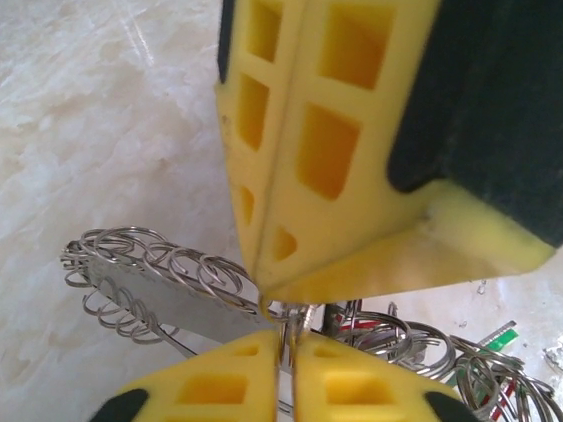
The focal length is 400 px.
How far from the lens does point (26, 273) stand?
25.3cm

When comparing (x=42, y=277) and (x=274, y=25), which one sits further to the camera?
(x=42, y=277)

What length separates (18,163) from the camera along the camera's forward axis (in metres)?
0.313

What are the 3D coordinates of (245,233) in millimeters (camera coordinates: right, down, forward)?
(-6, 4, 67)

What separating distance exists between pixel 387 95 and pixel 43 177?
0.327 meters

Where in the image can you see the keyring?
[155,264]

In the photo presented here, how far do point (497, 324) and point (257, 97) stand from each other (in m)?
0.193

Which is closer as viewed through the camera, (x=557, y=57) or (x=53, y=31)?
(x=557, y=57)

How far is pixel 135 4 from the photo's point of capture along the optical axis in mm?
439

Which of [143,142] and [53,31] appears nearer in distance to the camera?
[143,142]

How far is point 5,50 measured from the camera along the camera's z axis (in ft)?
1.367

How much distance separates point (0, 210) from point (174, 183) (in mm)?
132

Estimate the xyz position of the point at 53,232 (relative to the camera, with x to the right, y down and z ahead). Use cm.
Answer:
(-15.7, 1.5, 27.0)

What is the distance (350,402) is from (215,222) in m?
0.195

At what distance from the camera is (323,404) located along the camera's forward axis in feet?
0.201

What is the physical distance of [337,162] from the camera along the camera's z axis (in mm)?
50

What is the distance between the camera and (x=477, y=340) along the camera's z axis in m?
0.197

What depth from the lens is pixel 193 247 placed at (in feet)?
0.816
